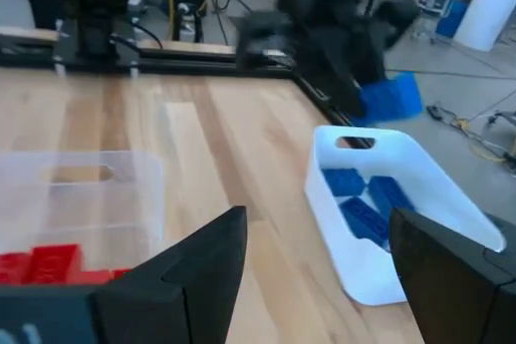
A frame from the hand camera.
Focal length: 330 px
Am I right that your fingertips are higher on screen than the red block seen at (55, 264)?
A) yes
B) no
A

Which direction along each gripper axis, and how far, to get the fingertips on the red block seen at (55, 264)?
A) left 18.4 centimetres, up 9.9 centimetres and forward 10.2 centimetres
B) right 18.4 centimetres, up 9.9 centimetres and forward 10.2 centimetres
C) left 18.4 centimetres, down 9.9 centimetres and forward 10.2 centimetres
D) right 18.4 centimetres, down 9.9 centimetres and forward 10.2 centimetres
C

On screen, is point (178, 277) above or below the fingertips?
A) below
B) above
A

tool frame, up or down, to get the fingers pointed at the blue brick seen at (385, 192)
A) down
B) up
A

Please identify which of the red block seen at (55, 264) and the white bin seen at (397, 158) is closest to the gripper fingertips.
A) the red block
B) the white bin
A

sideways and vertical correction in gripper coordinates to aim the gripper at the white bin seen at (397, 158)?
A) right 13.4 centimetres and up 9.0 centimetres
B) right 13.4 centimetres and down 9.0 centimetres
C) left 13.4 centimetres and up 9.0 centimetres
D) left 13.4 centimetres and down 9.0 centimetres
B

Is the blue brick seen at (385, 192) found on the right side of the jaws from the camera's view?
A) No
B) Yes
B

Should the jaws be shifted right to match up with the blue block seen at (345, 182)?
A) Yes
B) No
A

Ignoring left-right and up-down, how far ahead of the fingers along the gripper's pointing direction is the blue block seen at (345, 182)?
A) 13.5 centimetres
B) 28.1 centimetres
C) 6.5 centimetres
B

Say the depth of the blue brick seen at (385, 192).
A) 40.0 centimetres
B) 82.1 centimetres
A

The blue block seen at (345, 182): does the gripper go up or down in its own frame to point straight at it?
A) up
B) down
B

